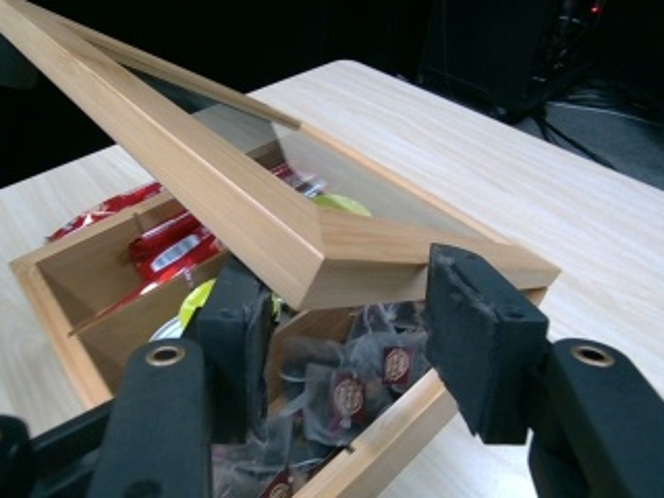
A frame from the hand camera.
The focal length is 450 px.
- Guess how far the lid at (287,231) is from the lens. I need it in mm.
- 82 mm
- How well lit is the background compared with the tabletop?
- The background is very dark, while the tabletop is brightly lit.
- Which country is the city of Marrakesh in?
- Morocco
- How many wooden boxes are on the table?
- Just one
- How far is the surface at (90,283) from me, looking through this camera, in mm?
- 302 mm
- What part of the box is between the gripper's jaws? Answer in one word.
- Lid
